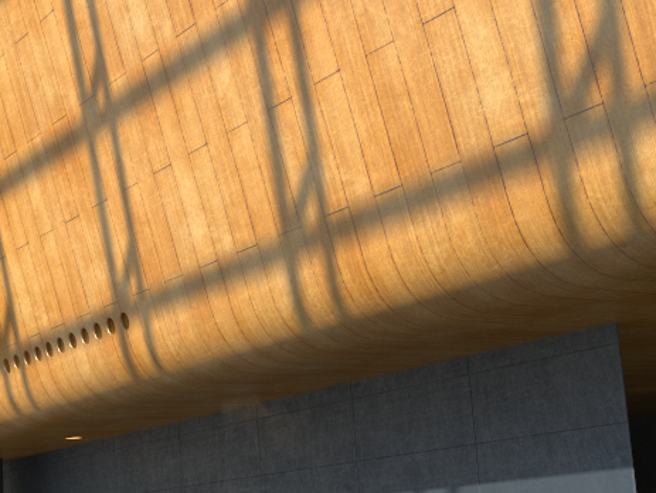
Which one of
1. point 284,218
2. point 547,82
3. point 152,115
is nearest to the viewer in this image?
point 547,82

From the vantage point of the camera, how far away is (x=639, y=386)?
1413 centimetres

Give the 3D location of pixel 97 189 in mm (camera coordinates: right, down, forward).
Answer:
(-2014, -496, 11065)

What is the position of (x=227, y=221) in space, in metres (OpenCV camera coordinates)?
(-0.76, -0.19, 9.59)

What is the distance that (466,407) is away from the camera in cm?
1020

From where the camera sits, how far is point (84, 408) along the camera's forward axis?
12501 millimetres

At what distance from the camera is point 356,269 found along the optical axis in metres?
8.50

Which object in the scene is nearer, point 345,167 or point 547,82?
point 547,82

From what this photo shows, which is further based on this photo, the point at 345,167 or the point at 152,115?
the point at 152,115

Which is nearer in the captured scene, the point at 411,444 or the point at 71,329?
the point at 411,444

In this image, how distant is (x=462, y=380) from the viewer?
33.7ft

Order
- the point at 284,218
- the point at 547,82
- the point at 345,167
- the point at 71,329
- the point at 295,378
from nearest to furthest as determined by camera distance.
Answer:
the point at 547,82 < the point at 345,167 < the point at 284,218 < the point at 295,378 < the point at 71,329

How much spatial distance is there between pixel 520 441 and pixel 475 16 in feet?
12.4

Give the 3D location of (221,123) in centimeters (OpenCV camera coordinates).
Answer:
(-79, -91, 942)

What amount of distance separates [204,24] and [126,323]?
306 cm

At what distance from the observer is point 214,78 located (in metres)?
9.39

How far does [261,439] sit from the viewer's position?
12.7 meters

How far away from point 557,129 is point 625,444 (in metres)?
2.93

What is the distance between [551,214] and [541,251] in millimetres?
278

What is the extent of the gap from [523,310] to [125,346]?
14.2 ft

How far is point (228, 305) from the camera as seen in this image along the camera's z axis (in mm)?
9779

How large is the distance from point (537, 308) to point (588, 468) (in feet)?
5.42

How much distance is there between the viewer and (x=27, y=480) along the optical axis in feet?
56.9
